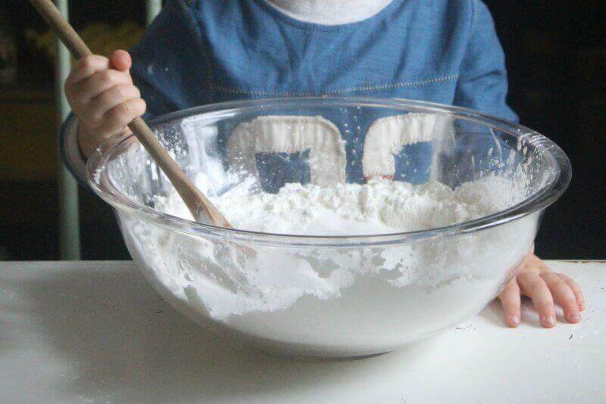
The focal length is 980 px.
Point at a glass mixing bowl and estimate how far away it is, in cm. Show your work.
Pixel: (337, 264)
Endpoints: (121, 222), (564, 188)
Apparent size = √((564 - 121)² + (222 - 188)²) = 444 px
Physical size ≈ 26.6 cm
Distance from the camera = focal length × physical size / apparent size = 980 × 26.6 / 444 = 58.7 cm
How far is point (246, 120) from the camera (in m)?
0.77
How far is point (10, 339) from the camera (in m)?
0.64
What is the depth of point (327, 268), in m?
0.55
